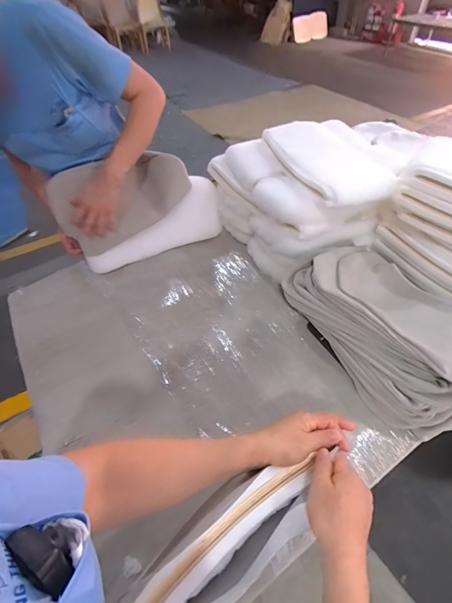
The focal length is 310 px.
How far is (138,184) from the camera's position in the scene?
97.4cm

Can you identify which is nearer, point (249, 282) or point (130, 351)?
point (130, 351)

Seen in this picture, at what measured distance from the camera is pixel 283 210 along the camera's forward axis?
0.845m

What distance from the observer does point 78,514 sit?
0.284 meters

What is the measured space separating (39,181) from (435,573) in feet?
6.210

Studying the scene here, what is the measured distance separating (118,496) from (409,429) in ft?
2.063

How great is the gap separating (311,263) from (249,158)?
450mm

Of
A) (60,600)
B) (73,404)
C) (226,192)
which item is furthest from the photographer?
(226,192)

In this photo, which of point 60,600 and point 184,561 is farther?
point 184,561

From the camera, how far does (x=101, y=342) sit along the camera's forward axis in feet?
2.843

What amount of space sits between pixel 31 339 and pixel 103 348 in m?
0.213

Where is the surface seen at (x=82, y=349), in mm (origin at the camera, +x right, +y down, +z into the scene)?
(-387, 129, 846)

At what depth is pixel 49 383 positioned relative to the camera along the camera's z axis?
31.04 inches

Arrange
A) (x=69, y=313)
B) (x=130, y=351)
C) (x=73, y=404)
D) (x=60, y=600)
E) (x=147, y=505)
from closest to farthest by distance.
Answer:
(x=60, y=600)
(x=147, y=505)
(x=73, y=404)
(x=130, y=351)
(x=69, y=313)

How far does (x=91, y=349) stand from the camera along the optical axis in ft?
2.788

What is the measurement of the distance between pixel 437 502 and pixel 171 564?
1.319 meters

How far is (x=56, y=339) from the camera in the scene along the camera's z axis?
87.8 cm

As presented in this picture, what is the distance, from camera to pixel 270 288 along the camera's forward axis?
100.7cm

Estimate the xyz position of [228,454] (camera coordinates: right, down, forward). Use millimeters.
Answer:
(4, 216, 444)

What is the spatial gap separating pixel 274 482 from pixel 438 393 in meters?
0.414

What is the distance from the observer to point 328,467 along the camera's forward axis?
436mm

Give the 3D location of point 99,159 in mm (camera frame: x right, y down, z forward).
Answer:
(-361, -406, 897)

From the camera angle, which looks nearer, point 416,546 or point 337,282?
point 337,282
